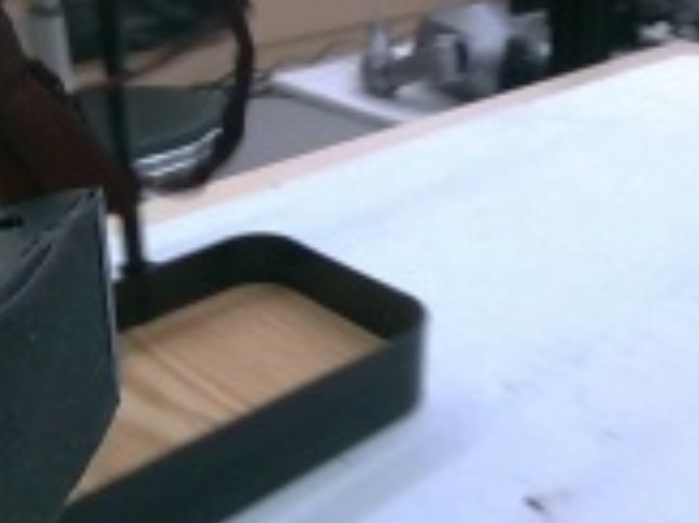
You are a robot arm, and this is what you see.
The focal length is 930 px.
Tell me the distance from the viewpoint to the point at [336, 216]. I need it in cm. 44 cm
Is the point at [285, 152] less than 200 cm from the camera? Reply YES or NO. NO
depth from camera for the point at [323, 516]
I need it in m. 0.26 m
